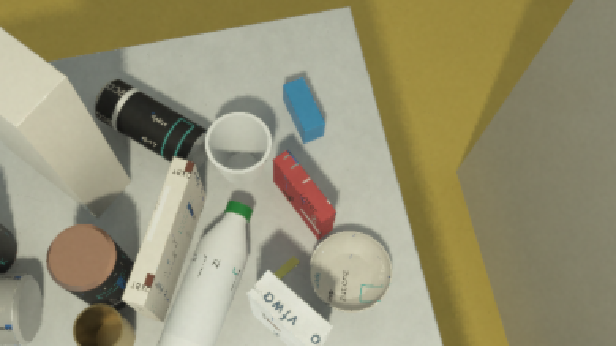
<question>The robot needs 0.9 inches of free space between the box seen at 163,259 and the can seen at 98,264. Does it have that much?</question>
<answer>No</answer>
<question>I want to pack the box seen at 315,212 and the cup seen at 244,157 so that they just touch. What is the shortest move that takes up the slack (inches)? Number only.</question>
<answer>0.2</answer>
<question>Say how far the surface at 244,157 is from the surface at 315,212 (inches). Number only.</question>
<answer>5.4</answer>
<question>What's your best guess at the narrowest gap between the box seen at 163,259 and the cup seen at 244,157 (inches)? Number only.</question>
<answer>0.8</answer>
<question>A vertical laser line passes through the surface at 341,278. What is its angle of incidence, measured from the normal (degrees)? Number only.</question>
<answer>0</answer>
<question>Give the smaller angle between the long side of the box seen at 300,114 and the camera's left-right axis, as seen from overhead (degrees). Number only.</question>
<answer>66</answer>
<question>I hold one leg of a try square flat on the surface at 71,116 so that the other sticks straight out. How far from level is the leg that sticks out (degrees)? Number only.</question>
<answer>0</answer>
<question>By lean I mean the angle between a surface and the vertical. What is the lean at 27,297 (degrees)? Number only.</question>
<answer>1</answer>
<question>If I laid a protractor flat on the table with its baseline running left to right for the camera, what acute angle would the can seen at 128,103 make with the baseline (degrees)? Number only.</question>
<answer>31</answer>
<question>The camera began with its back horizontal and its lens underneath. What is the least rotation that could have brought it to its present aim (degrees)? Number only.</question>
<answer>22</answer>
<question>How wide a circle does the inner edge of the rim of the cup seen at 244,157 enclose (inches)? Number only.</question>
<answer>2.5</answer>
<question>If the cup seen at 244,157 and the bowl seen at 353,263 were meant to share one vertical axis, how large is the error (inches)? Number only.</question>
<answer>7.0</answer>
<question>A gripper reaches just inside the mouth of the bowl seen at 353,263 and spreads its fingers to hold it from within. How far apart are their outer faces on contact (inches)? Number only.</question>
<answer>3.4</answer>
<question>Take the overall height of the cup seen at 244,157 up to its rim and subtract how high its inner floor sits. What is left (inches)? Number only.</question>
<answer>2.8</answer>
